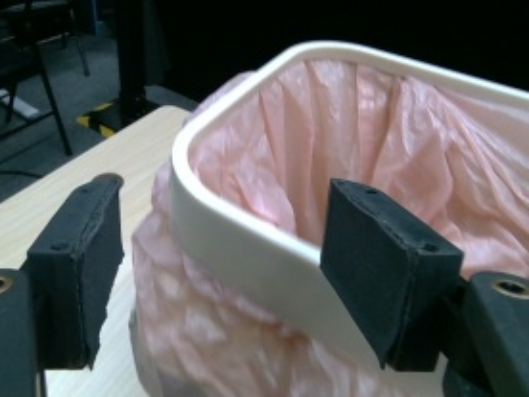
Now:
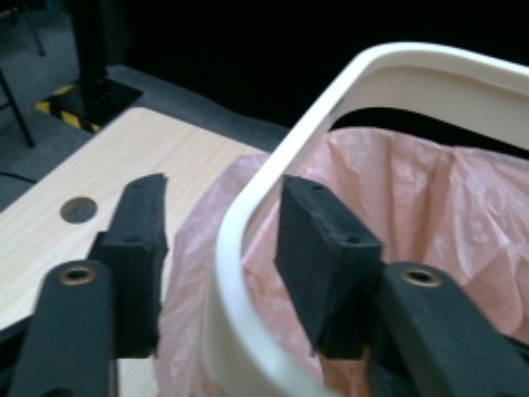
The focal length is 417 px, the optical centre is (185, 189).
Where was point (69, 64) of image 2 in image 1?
[111, 84]
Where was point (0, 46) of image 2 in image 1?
[50, 65]
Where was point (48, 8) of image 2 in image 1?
[97, 34]
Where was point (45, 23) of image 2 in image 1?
[92, 47]
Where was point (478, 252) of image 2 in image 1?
[417, 138]
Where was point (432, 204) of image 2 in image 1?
[389, 114]
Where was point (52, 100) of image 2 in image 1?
[92, 115]
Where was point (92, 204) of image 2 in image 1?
[119, 179]
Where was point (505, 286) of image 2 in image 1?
[437, 165]
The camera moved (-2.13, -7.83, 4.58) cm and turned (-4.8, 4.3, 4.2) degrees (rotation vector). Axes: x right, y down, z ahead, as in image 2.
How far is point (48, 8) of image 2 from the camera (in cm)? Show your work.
In image 1: (97, 34)
Lens distortion: small
Without the rotation = (97, 34) rotated by (4.8, -4.3, -4.2) degrees = (47, -2)
Shift in y = -2 - 8 = -10 px
Pixels from centre = -2 - 189 = -191 px
Depth = (focal length * move down - pixels from centre * move ahead) / shift = (417 * (-7.83) - (-191) * 4.58) / (-10) = (-3265.11 - (-874.78)) / (-10) = -2390.33 / (-10) = 239.0 cm
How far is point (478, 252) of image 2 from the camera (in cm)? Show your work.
In image 1: (417, 138)
Lens distortion: small
Without the rotation = (417, 138) rotated by (4.8, -4.3, -4.2) degrees = (375, 89)
Shift in y = 89 - 252 = -163 px
Pixels from centre = 89 - 189 = -100 px
Depth = (focal length * move down - pixels from centre * move ahead) / shift = (417 * (-7.83) - (-100) * 4.58) / (-163) = (-3265.11 - (-458)) / (-163) = -2807.11 / (-163) = 17.2 cm
